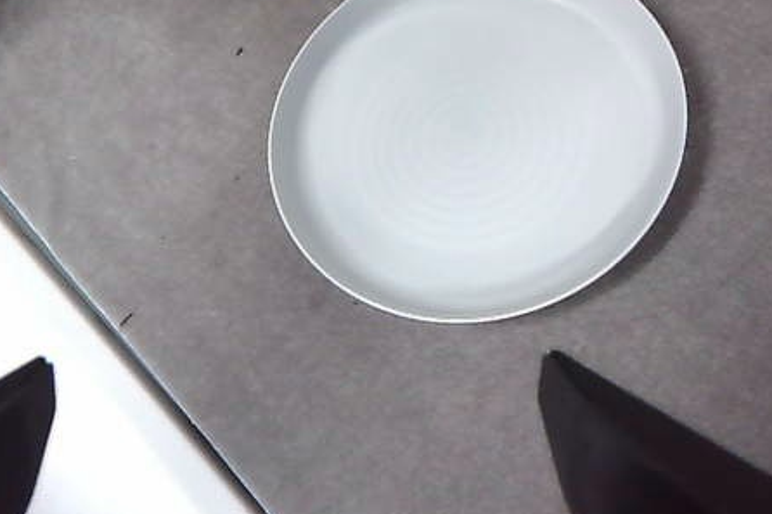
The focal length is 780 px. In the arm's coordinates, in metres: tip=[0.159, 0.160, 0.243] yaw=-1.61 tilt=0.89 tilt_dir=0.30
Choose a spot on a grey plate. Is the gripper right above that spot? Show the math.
Grey plate: pixel (478, 134)
Where the gripper would land: (510, 496)
Error right in the picture ≈ 0.005 m, after correcting for the viewing angle (in raw pixels, the point is left of the landing spot)
Error up in the picture ≈ 0.157 m
Picture right, in the arm's axes = (cos(yaw), sin(yaw)) = (cos(-1.61), sin(-1.61)) = (-0.039, -0.999)
Picture up, in the arm's axes = (-sin(yaw), cos(yaw)) = (0.999, -0.039)
Move = error right × picture right + error up × picture up = 0.005 × (-0.039, -0.999) + 0.157 × (0.999, -0.039) = (0.157, -0.011) m
Goal = tip + move = (0.159, 0.160) + (0.157, -0.011) = (0.316, 0.149) m
Distance to move = √(0.157² + (-0.011)²) = 0.157 m
Lined up (within 0.02 m)? 0.157 ≥ 0.02, so no
